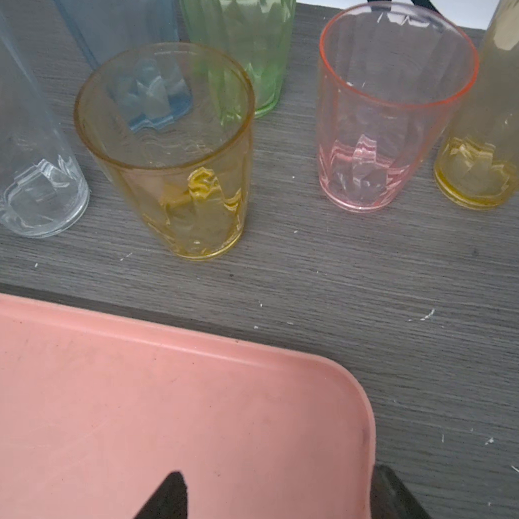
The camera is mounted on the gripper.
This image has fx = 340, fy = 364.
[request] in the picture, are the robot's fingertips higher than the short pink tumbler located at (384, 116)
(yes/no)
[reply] no
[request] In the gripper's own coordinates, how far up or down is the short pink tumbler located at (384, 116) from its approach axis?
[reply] 8.4 centimeters up
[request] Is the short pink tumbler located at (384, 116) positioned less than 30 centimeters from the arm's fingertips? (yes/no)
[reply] yes
